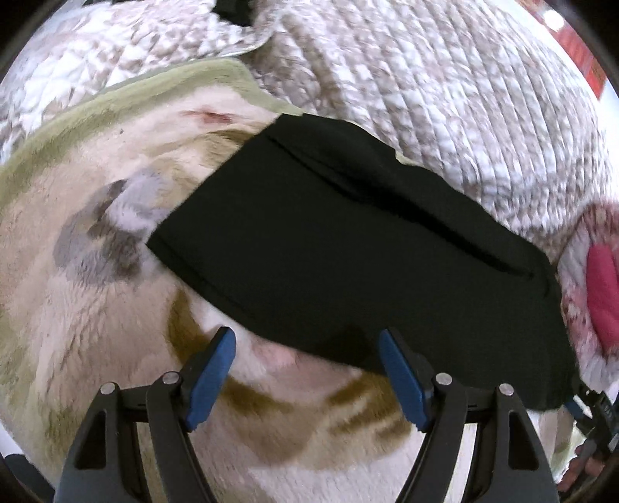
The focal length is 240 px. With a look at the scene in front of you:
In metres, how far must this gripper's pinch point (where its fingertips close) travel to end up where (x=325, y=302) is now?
0.019

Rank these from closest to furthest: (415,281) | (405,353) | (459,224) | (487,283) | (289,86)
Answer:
1. (405,353)
2. (415,281)
3. (487,283)
4. (459,224)
5. (289,86)

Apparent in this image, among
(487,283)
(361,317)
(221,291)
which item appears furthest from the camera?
(487,283)

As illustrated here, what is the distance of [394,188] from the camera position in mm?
209

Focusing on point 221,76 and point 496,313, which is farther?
point 221,76

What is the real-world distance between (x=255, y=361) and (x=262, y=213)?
0.088 meters

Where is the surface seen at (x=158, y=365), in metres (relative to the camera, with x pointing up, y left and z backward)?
(-0.046, 0.068, -0.087)

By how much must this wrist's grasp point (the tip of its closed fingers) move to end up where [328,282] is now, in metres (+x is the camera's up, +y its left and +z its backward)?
(0.025, -0.014, -0.013)

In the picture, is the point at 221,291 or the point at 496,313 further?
the point at 496,313

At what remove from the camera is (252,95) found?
0.279 metres

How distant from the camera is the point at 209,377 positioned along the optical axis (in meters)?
0.077

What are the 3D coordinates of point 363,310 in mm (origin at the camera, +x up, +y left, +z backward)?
(-27, -36, -141)

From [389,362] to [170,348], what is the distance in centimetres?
10.3

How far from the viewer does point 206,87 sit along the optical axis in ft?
0.689

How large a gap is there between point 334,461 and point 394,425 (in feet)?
0.134

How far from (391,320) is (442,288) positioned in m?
0.069

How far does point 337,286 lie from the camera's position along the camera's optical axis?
0.473 ft

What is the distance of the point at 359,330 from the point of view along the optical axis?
13.4 cm

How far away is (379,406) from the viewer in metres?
0.113

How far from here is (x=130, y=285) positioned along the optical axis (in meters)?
0.089

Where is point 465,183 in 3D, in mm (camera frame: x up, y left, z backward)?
(152, -298, -350)

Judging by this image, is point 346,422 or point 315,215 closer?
point 346,422

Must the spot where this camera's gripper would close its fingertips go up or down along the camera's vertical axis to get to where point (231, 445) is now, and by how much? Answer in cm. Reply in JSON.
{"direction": "down", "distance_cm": 4.8}

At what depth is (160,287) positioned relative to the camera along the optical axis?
0.332 feet

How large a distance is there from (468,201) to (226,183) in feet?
1.147

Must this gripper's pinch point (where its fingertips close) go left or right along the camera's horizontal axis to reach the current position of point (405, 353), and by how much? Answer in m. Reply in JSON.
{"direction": "right", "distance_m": 0.043}

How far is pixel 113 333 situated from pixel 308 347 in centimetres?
10.0
